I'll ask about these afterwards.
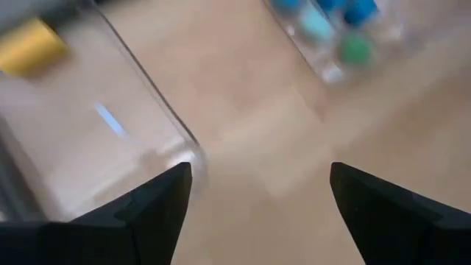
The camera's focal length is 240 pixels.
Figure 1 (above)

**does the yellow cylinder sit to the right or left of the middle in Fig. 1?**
left

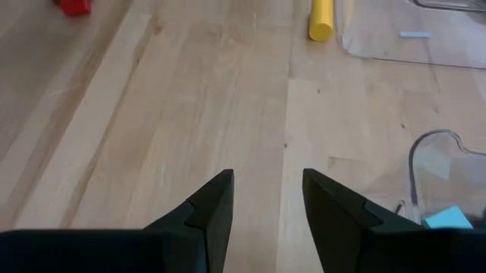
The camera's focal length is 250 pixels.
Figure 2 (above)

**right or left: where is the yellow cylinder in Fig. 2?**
right

